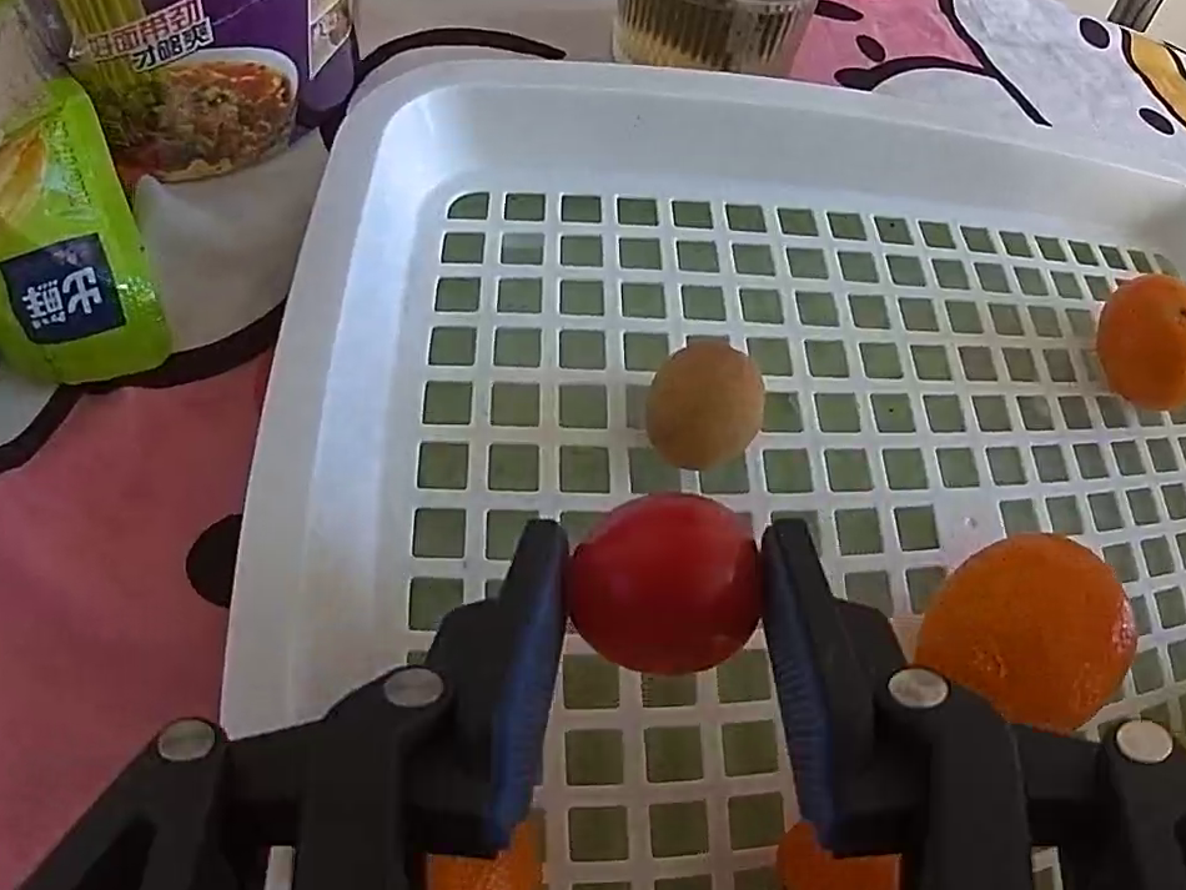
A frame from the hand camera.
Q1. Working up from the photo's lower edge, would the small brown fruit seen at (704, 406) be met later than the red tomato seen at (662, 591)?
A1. yes

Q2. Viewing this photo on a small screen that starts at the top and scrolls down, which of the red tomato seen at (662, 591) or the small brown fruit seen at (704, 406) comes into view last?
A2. the red tomato

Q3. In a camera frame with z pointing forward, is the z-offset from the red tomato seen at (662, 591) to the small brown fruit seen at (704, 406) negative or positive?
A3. positive

